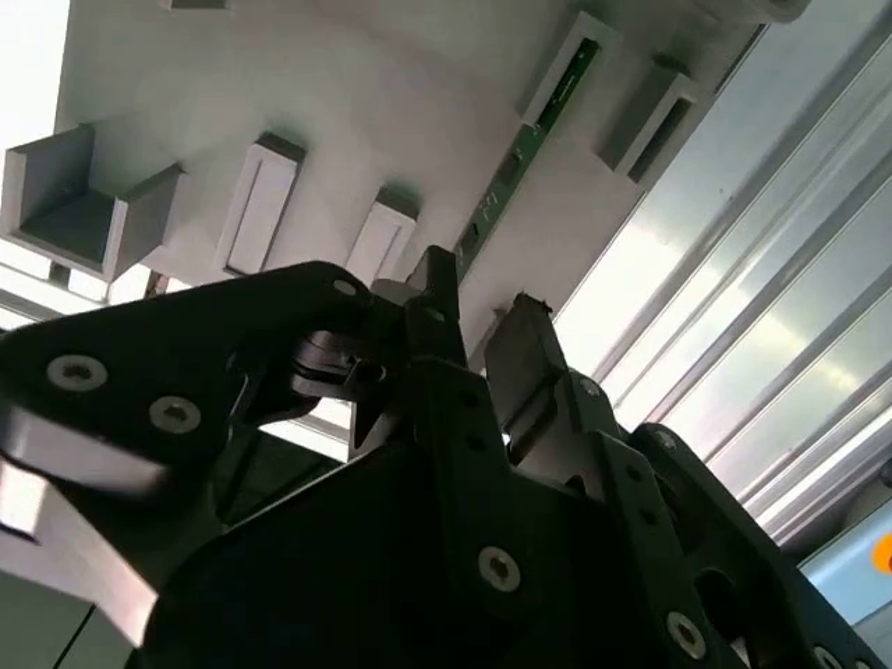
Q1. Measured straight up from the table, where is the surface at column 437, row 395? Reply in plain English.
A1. It's 13.9 cm up.

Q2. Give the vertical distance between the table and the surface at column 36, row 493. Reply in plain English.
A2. Its height is 16.5 cm.

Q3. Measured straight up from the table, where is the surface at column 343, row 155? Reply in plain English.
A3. Its height is 0.0 cm.

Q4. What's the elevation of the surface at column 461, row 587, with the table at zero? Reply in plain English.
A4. Its height is 17.3 cm.

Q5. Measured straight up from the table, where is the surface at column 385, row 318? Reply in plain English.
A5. Its height is 10.8 cm.

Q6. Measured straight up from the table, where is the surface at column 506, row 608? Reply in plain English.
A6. It's 17.4 cm up.

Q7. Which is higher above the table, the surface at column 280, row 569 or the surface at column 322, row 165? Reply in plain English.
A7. The surface at column 280, row 569 is higher.

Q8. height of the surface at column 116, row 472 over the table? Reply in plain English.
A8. It's 16.4 cm up.

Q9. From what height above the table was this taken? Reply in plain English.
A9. The camera is at 21.1 cm.

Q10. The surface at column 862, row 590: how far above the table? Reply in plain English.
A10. Its height is 3.6 cm.

